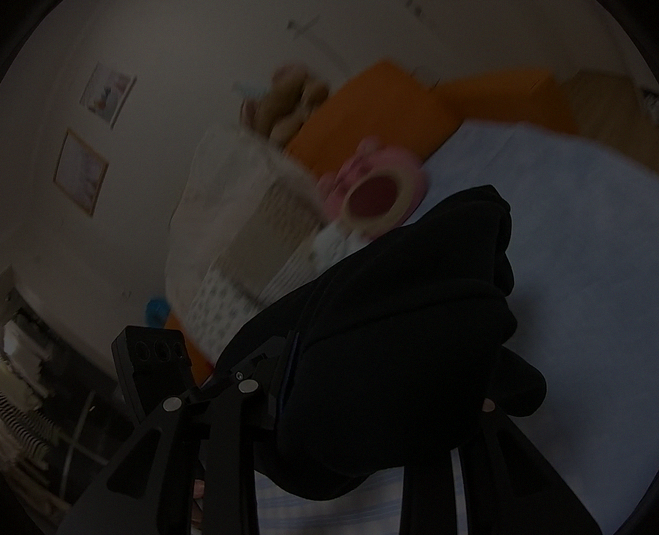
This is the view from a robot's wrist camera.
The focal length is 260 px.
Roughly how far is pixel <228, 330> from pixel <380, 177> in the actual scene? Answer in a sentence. I'd say 81.4 centimeters.
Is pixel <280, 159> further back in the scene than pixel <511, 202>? Yes.
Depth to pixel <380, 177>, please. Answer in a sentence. That's 70.9 centimeters.
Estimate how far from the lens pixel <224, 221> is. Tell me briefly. 104.2 centimeters or so.
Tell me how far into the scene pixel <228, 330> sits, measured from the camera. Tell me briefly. Somewhere near 96.7 centimeters.
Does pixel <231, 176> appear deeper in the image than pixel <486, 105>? Yes.
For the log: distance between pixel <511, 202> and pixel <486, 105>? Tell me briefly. About 38.3 centimeters.
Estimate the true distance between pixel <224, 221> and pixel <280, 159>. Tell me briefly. About 36.6 centimeters.
